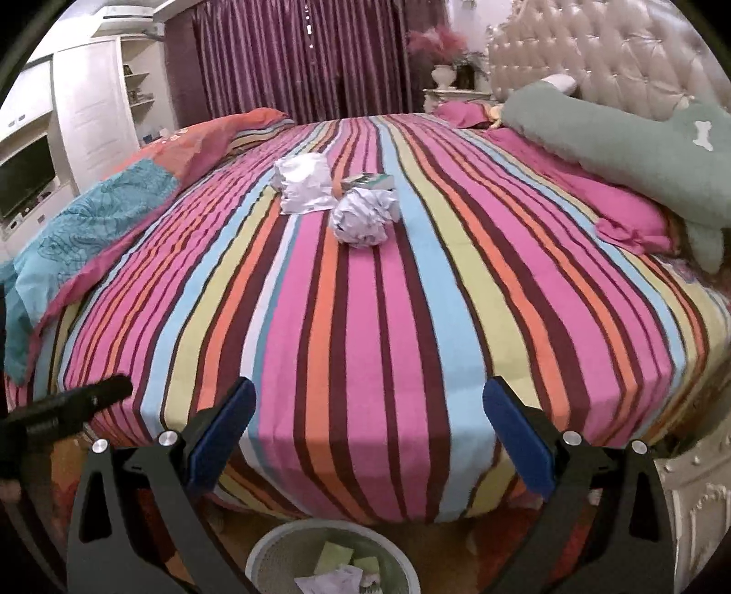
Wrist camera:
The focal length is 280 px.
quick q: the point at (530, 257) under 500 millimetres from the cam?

yes

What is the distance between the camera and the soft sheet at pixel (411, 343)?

207 millimetres

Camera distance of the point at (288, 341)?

219 millimetres

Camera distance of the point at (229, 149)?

840 millimetres

